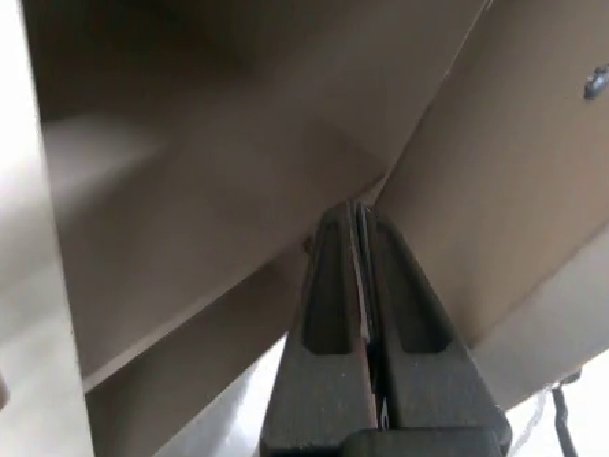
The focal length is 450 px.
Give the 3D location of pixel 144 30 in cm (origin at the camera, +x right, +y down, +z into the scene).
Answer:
(-20.3, -25.2, 57.9)

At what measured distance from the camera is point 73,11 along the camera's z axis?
56.3 cm

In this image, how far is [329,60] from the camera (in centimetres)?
50.5

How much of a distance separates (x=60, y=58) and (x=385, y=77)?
1.132ft

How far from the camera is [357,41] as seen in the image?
0.472 metres

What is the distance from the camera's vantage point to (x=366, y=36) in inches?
18.26

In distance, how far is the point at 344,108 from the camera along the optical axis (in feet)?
1.709

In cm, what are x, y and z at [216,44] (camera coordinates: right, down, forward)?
(-11.4, -24.2, 59.5)

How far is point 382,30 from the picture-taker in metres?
0.450

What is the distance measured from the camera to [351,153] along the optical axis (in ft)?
1.683

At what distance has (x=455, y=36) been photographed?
0.406 metres

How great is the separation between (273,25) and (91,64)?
0.207 m

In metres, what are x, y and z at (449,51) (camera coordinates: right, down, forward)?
(0.137, -0.167, 0.415)

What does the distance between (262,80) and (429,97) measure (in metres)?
0.227

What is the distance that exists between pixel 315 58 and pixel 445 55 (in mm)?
156

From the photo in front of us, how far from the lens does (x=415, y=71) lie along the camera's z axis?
44.7 centimetres
